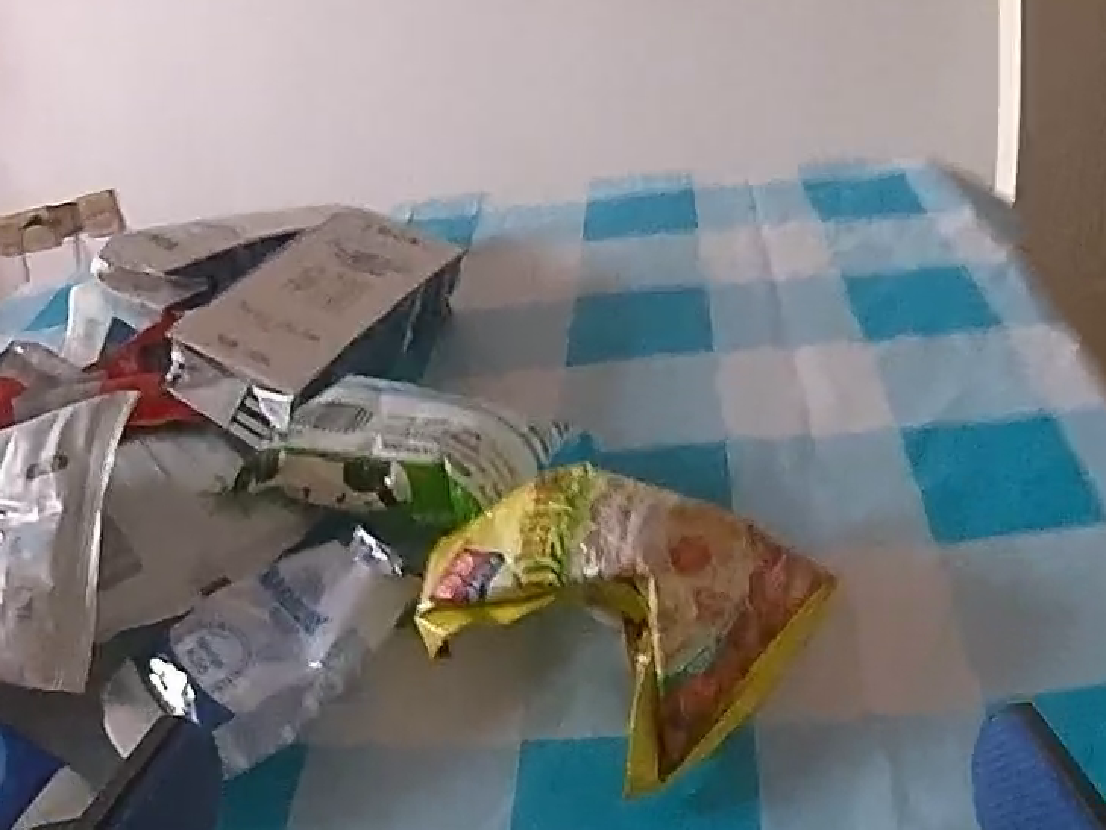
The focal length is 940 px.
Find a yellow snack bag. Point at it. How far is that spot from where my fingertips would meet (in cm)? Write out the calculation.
Where the fingertips would meet: at (614, 721), depth ~ 12.9 cm
Yellow snack bag: at (645, 597), depth ~ 21.0 cm
Forward = object depth - fingertip depth = 21.0 - 12.9 = 8.1 cm
Right of the fingertips ~ 0.8 cm
Down from the fingertips ~ -0.6 cm
Straight-line distance = sqrt(forward**2 + right**2 + down**2) = sqrt(8.1**2 + 0.8**2 + (-0.6)**2) = 8.2 cm
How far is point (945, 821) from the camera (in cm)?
19.0
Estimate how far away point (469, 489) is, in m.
0.258
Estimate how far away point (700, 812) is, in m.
0.202
